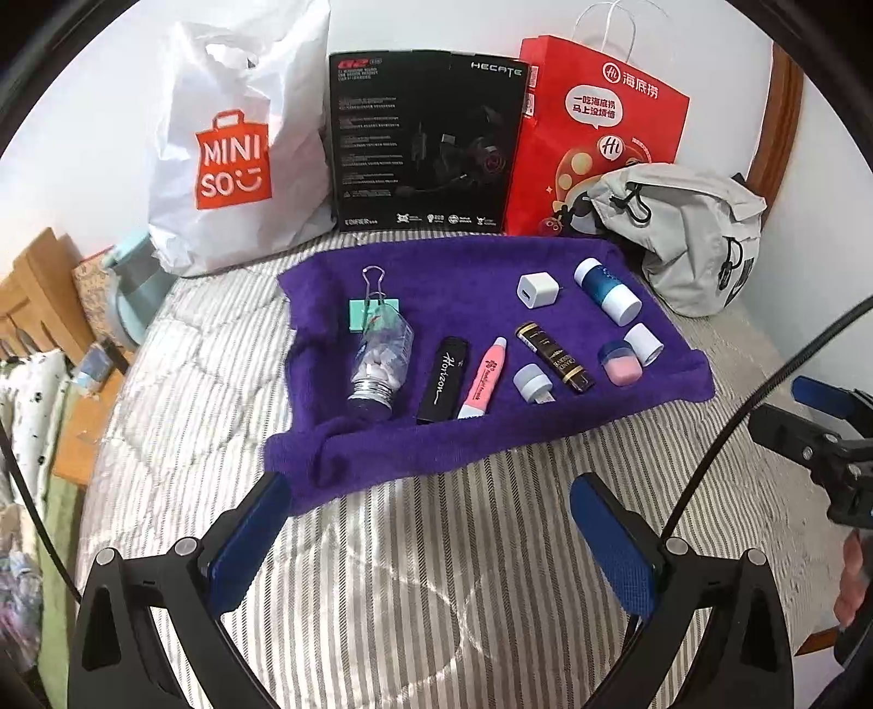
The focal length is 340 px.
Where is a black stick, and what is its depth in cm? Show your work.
Position in the image: (445, 379)
Opposite edges: (429, 378), (461, 387)
Size in the image = √((461 − 429)² + (387 − 378)²) = 33 px
True size ≈ 2.4 cm
Depth = focal length × true size ÷ size in the image = 340 × 2.4 ÷ 33 = 24.7 cm
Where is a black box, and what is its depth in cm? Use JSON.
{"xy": [425, 142], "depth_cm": 30.4}
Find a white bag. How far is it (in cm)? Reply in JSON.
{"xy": [234, 152], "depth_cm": 22.2}
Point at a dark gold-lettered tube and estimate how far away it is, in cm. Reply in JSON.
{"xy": [553, 356], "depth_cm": 25.9}
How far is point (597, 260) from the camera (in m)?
0.314
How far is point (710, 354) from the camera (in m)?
0.300
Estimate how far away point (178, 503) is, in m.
0.181
